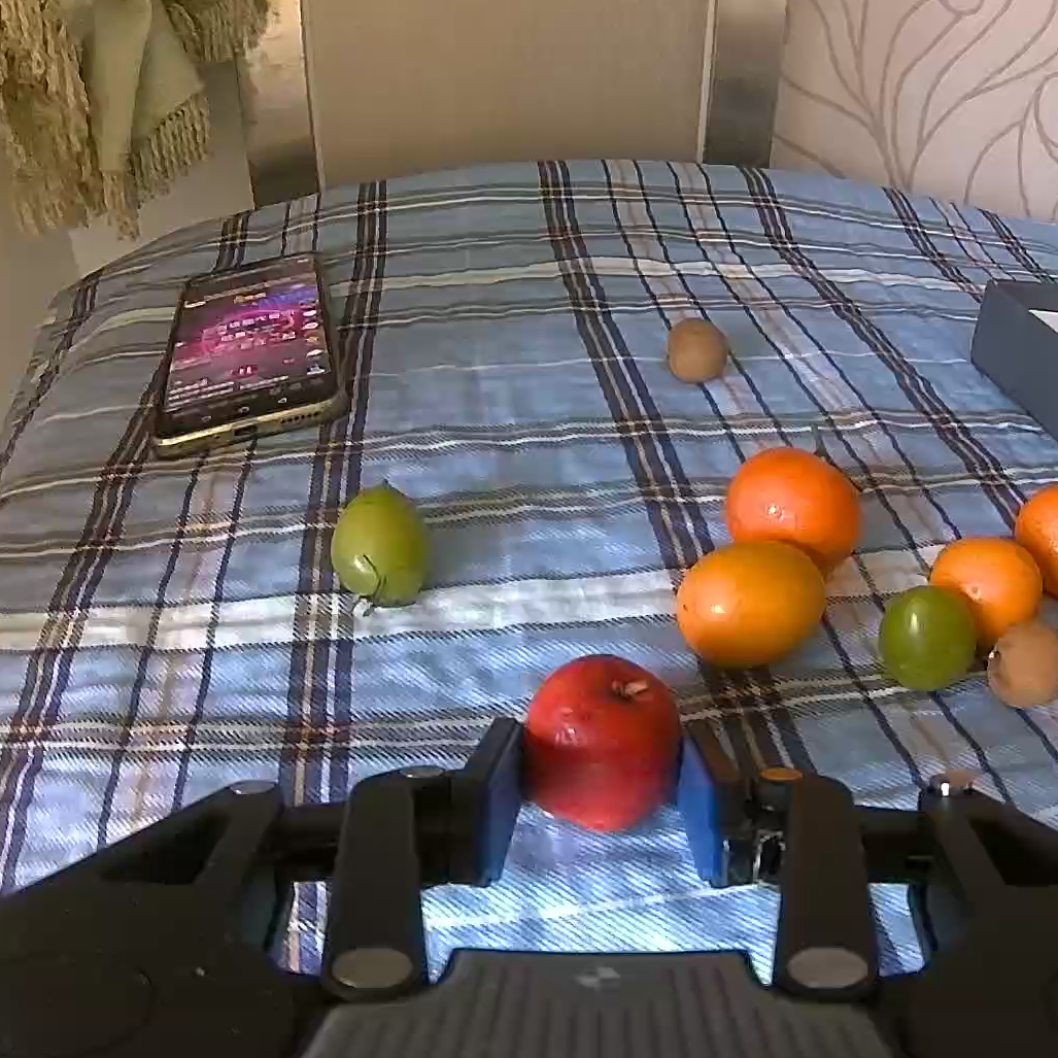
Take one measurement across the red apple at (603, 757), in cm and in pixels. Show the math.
Real span ~ 3.5 cm
Opposite edges: (603, 654), (603, 832)
Span in the image = 832 - 654 = 178 px
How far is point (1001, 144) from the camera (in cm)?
57.0
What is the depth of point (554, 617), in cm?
20.4
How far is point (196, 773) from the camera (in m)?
0.16
